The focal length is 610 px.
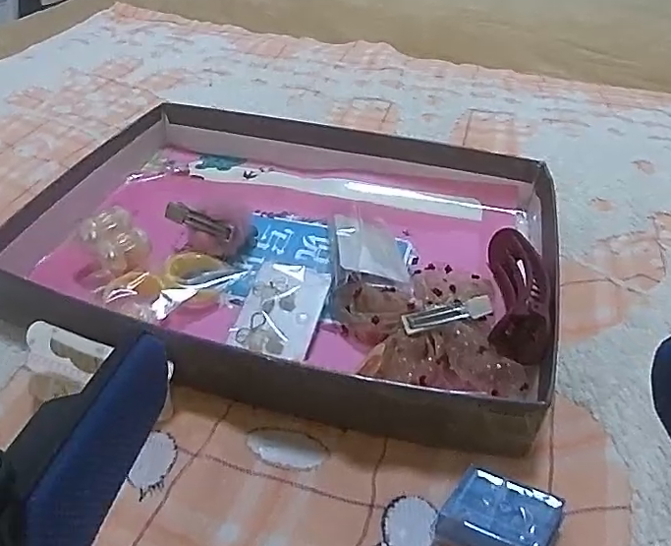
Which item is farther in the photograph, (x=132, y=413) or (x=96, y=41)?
(x=96, y=41)

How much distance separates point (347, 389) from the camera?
0.247 m

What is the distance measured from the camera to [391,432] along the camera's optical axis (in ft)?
0.852

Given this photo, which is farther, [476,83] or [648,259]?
[476,83]

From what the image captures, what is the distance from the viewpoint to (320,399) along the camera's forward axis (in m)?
0.257

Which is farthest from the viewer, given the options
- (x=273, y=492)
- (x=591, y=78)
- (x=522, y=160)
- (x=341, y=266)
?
(x=591, y=78)

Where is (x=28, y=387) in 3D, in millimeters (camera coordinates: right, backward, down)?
(-150, -266, 60)

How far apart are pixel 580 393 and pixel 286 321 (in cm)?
15.0

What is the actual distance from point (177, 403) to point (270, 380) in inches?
1.99

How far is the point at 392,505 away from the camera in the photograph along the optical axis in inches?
9.21

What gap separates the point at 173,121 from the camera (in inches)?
18.15

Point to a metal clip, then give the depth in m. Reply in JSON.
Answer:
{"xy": [427, 321], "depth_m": 0.284}

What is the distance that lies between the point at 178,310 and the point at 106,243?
0.058 metres

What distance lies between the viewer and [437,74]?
2.003ft

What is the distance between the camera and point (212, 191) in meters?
0.422

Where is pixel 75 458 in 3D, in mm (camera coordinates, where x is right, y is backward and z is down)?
(-38, -80, 28)

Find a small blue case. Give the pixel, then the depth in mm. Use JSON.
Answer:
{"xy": [500, 522], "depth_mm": 201}

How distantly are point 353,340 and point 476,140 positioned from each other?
0.254 metres

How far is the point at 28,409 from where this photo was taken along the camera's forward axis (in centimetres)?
25.6
